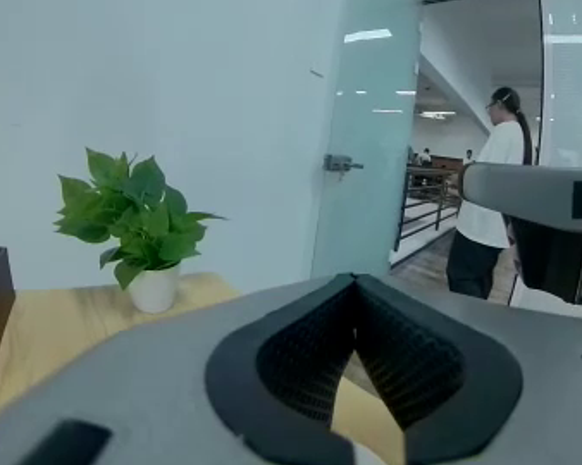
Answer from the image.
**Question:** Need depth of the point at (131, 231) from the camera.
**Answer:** 0.434 meters

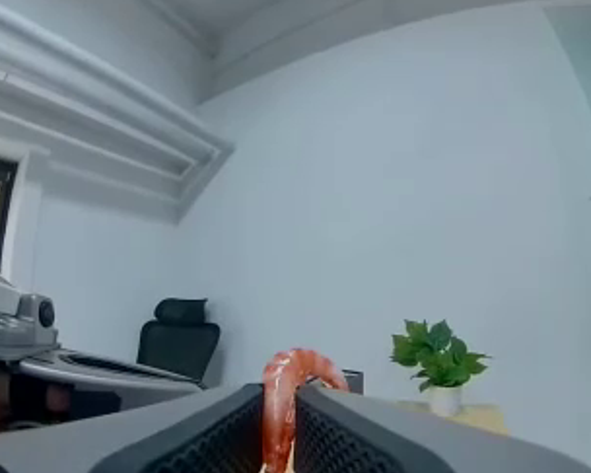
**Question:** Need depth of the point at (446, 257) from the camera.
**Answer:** 1.145 meters

